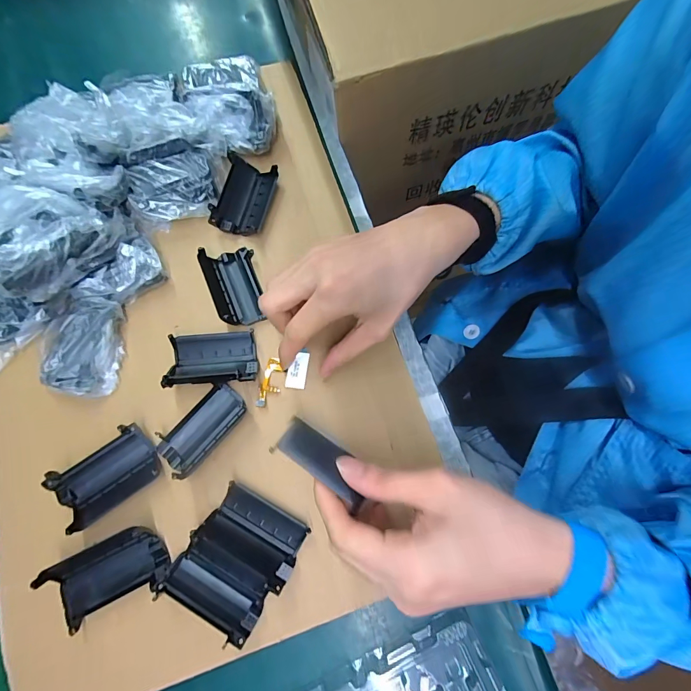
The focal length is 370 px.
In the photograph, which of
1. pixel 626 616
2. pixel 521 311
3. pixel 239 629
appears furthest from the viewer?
pixel 521 311

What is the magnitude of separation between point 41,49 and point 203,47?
0.21 metres

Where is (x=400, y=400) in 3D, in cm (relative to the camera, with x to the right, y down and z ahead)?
(4.7, 4.7, 31.2)

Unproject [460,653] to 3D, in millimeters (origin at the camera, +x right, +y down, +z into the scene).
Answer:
(82, 219, 257)

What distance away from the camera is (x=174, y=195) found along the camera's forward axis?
0.33 m

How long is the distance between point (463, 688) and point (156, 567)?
0.767 ft

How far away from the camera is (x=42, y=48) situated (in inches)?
17.74

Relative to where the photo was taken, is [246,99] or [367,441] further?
[246,99]

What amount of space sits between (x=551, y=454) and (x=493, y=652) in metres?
0.20

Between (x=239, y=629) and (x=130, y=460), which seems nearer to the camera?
(x=239, y=629)

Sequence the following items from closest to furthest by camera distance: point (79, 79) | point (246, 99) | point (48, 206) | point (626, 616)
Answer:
point (626, 616)
point (48, 206)
point (246, 99)
point (79, 79)

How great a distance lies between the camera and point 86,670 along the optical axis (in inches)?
9.50

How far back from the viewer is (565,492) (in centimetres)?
37.3

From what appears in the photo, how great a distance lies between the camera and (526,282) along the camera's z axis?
1.421 ft

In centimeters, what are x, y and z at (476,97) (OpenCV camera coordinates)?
(13.3, -25.1, 37.5)

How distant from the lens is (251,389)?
0.30m

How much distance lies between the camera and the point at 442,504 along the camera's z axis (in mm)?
206

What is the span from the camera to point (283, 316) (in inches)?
11.03

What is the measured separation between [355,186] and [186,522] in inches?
13.22

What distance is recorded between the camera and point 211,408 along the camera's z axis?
11.68 inches

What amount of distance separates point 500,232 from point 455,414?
226 millimetres

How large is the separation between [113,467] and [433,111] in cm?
43.5

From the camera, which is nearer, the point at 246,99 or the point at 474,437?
the point at 246,99
